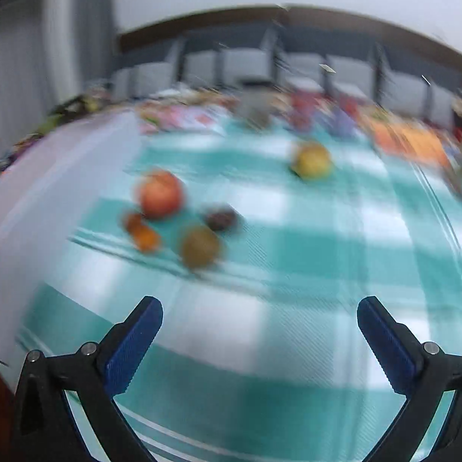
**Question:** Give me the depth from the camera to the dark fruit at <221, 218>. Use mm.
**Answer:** 254 mm

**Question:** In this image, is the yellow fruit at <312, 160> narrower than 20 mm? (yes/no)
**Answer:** no

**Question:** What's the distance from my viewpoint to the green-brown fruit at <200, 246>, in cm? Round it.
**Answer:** 21 cm

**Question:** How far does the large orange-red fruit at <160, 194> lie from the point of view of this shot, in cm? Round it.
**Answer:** 25 cm

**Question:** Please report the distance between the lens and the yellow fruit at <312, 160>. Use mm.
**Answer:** 317 mm

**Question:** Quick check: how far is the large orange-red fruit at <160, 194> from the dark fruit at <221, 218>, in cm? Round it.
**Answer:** 8 cm

